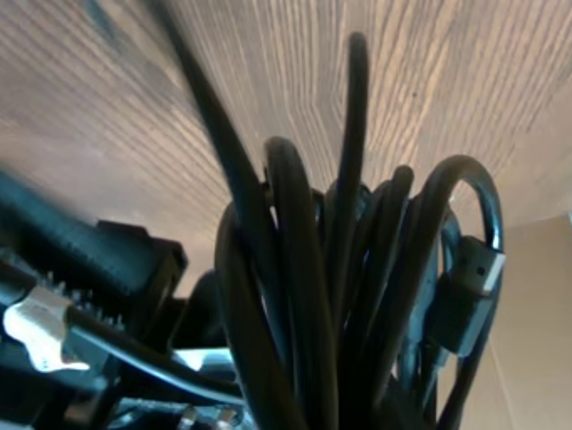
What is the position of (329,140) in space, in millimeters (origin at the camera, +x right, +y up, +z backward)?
(38, 63, -463)

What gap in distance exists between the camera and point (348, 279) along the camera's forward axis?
3.59 inches

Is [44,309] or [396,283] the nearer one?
[396,283]

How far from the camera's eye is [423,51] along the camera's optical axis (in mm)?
353

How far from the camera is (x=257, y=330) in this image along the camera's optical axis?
8.0cm

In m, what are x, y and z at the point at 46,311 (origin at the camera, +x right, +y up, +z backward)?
(-0.085, -0.035, -0.204)

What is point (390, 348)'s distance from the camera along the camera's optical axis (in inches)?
3.43

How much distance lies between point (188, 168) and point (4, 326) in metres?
0.27

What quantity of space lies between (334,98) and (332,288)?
0.32 m

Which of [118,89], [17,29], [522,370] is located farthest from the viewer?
[522,370]

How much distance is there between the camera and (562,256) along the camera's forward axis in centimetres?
95.2

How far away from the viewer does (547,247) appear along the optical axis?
37.84 inches

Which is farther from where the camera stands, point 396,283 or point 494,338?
point 494,338

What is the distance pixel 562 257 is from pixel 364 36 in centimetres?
79.9

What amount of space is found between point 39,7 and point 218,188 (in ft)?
0.90

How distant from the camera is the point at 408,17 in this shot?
31.6 cm

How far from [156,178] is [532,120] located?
1.149ft

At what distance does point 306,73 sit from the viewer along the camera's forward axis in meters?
0.36

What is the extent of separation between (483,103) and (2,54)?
34.5 centimetres

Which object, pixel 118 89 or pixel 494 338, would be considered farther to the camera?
pixel 494 338

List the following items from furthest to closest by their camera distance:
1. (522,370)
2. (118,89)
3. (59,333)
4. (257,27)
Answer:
(522,370) > (118,89) > (257,27) > (59,333)

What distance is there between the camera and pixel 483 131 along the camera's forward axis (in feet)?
1.66

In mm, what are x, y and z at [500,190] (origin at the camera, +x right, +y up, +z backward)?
(294, 33, -719)
